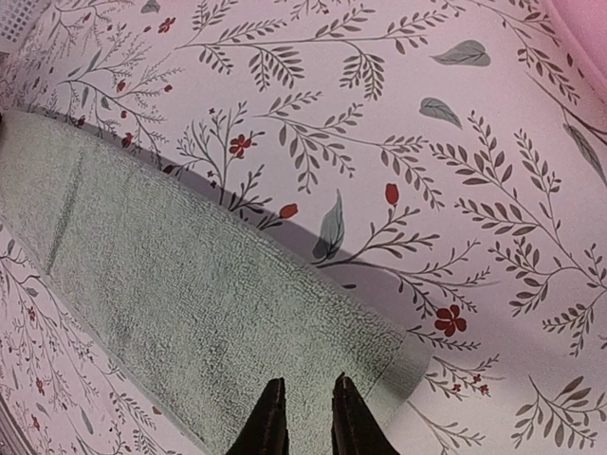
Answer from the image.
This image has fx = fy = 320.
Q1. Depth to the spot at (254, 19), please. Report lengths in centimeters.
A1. Approx. 18.0 centimeters.

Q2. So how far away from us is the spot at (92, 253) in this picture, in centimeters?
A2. Approx. 18.7 centimeters.

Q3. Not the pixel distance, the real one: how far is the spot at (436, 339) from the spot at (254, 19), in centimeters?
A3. Approx. 21.3 centimeters.

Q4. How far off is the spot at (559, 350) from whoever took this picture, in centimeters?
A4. Approx. 11.1 centimeters.

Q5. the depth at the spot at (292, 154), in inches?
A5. Approx. 6.3 inches.

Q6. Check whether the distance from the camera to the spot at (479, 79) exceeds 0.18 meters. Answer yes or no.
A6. No.

